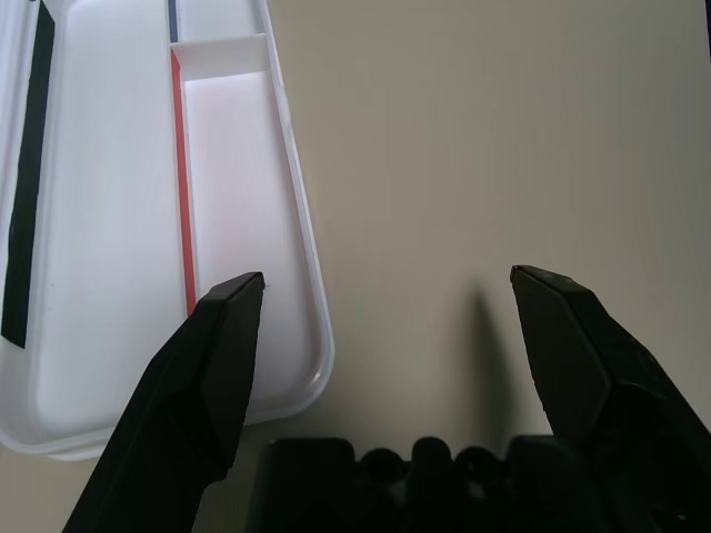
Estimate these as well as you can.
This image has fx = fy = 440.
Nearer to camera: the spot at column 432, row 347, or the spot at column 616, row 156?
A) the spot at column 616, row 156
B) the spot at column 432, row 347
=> B
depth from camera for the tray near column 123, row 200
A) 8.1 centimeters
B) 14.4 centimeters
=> B
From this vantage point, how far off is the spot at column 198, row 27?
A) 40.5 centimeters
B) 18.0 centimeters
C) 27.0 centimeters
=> B
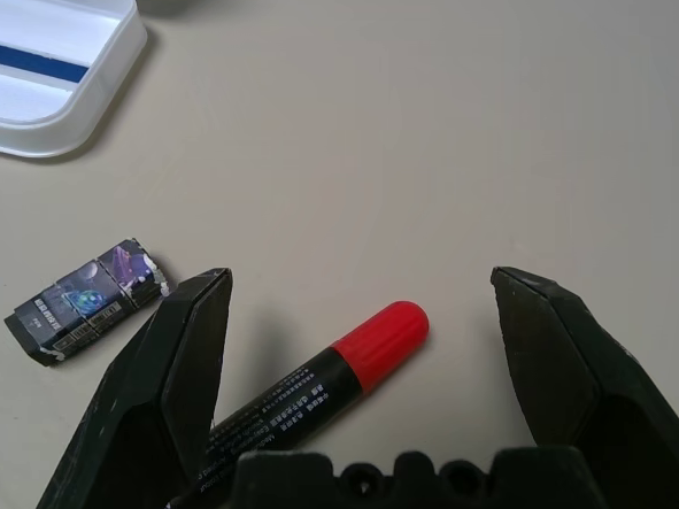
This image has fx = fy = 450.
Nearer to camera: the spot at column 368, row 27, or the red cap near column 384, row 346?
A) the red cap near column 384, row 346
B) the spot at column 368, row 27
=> A
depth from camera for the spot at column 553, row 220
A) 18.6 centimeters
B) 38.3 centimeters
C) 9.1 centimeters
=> A
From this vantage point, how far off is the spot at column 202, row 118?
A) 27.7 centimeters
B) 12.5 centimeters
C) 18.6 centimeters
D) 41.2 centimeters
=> C
